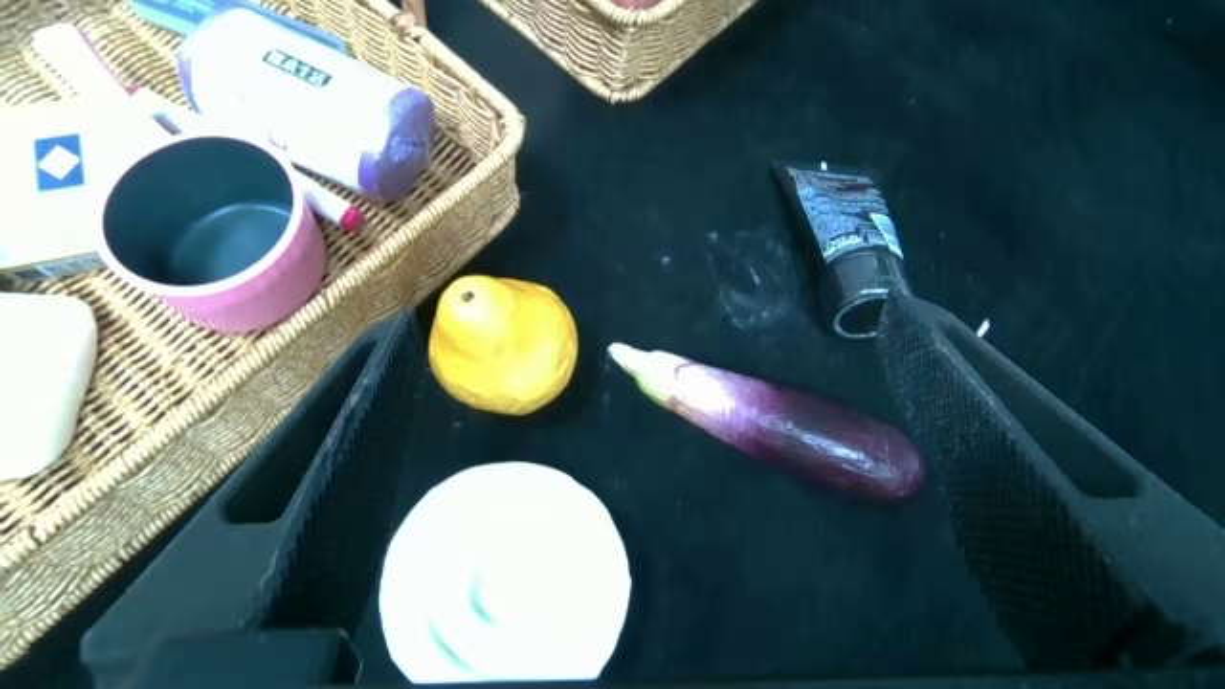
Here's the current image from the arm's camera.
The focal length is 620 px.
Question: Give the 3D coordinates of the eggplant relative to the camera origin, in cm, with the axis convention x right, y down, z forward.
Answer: (12.1, 5.4, 30.5)

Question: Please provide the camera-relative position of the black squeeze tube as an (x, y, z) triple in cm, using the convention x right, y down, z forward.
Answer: (14.2, -6.0, 35.4)

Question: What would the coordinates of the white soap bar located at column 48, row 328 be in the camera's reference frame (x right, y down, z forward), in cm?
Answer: (-25.5, -0.6, 28.3)

